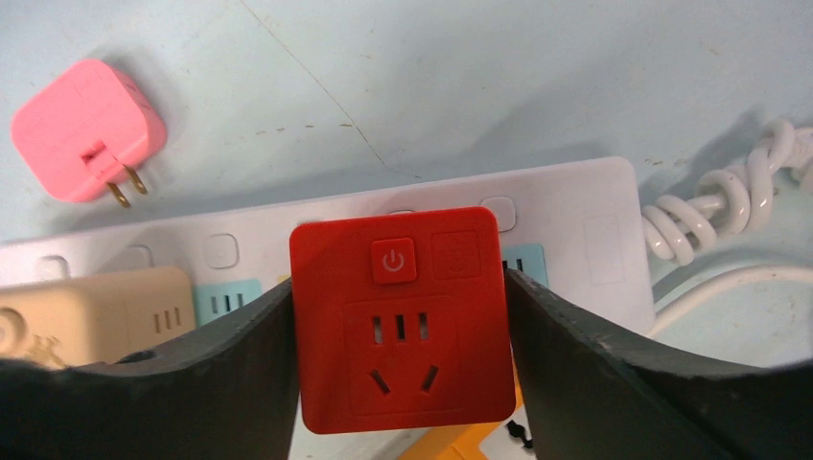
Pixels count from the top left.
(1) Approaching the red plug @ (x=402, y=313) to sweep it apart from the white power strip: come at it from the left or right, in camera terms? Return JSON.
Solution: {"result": "right"}
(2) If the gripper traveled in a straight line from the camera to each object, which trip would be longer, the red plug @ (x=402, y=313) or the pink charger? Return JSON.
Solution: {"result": "the pink charger"}
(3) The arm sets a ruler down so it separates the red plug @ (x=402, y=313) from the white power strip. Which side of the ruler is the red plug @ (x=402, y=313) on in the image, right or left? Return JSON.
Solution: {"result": "left"}
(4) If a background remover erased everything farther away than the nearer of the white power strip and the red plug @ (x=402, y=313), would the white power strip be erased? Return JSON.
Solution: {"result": "yes"}
